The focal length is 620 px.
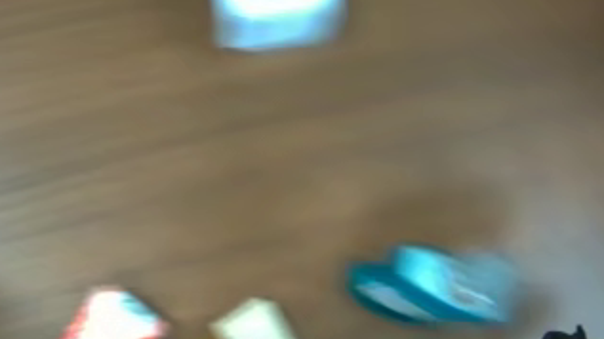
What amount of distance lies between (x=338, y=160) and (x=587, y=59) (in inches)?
10.85

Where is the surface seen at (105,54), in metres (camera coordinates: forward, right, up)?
(0.535, -0.176, 0.103)

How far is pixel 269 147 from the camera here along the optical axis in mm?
543

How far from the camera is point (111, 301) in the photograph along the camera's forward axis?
1.491 ft

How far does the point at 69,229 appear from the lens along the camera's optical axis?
1.606 feet

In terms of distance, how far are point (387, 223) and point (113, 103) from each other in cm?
25.9

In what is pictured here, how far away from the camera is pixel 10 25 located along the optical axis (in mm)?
524

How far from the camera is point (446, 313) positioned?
47.4cm

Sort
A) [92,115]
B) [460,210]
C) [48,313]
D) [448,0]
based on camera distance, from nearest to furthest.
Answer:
1. [48,313]
2. [92,115]
3. [460,210]
4. [448,0]

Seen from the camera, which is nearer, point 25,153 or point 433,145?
point 25,153

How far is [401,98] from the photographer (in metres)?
0.581

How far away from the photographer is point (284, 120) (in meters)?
0.553

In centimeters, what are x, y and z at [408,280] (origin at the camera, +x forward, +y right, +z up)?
(46.7, 7.6, -8.1)

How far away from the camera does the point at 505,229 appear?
0.568m

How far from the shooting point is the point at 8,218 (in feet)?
1.582

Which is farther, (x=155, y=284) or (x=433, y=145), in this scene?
(x=433, y=145)

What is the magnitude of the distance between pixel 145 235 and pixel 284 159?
0.447 ft

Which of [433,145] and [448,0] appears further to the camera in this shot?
[448,0]

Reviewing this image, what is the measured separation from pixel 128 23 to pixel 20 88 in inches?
4.46

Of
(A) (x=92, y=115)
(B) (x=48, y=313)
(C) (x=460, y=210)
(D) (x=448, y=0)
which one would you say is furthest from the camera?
(D) (x=448, y=0)

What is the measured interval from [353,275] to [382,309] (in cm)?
3.5

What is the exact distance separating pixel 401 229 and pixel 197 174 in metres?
0.181

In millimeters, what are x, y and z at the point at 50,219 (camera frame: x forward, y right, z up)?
(489, -207, -42)
